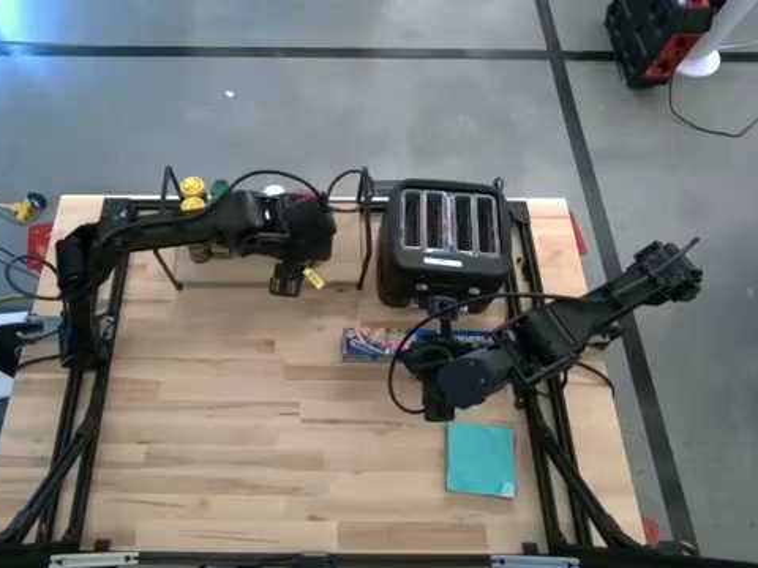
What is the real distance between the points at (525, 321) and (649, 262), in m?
0.182
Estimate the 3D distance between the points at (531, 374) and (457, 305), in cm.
16.7
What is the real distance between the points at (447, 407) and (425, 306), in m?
0.148
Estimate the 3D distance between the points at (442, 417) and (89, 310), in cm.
57.7
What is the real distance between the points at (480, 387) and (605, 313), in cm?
18.5
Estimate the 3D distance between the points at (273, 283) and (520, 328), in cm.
41.6
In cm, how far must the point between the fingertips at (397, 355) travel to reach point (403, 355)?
1.5
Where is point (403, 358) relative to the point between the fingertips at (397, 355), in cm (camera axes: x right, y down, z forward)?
0.6, 0.2, -2.2
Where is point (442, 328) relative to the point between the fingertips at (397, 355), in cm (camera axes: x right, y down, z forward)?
5.6, -4.9, -6.5
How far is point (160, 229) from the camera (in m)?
0.687
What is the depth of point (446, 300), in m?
0.731
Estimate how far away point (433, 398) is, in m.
0.713
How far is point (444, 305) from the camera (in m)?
0.728
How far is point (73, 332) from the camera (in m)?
0.879
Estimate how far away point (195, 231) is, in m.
0.695
